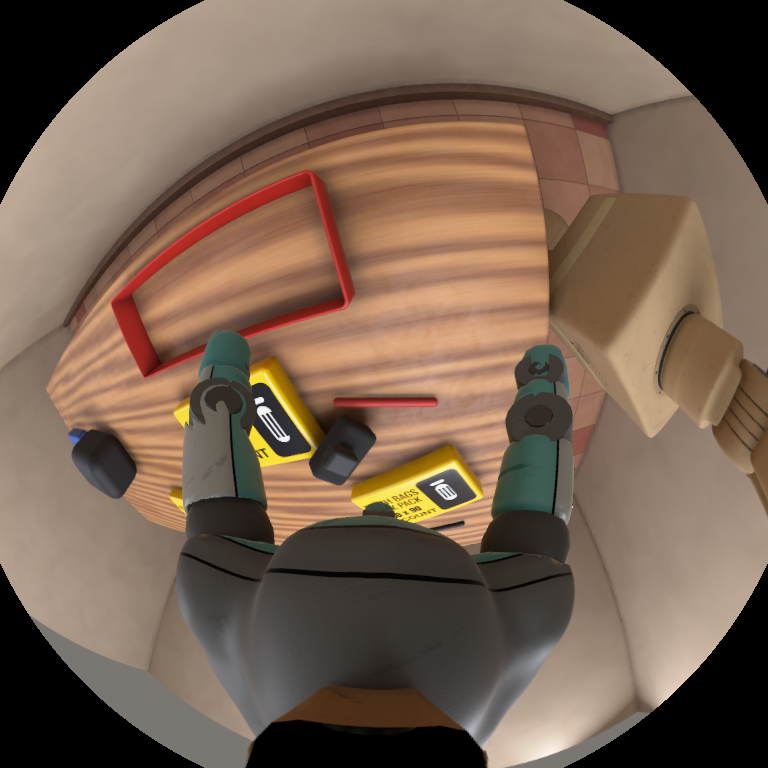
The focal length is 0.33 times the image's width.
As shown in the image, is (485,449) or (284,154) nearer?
(485,449)

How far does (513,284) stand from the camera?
1.064ft

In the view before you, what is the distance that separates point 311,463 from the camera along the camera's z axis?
1.355ft

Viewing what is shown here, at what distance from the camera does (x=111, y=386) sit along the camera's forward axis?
1.465 ft

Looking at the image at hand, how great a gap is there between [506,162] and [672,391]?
1.371 feet

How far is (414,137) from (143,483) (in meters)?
1.475

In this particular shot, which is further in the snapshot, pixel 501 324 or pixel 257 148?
pixel 257 148

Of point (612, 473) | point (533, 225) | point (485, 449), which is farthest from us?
point (612, 473)

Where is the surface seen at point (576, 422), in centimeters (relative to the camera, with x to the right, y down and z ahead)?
(137.9, 27.6, 145.5)

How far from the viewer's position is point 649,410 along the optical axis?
27.9 centimetres

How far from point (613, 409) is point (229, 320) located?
2.033 meters

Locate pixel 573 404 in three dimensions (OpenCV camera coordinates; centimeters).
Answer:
(126.0, 13.6, 137.1)

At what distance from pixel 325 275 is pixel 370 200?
0.122 metres

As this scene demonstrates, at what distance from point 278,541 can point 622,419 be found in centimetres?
204.1

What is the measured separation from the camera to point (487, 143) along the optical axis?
0.215m

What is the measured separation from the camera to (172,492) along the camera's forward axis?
663 mm

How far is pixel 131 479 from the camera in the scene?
58.4cm

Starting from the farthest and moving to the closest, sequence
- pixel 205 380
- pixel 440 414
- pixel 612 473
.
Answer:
pixel 612 473, pixel 440 414, pixel 205 380

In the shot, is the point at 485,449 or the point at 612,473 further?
the point at 612,473

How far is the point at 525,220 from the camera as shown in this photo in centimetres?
27.1

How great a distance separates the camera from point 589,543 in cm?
134.6

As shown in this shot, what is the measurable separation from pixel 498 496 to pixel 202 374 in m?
0.102

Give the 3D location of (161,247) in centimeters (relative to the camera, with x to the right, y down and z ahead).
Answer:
(-39.2, -24.0, 28.1)
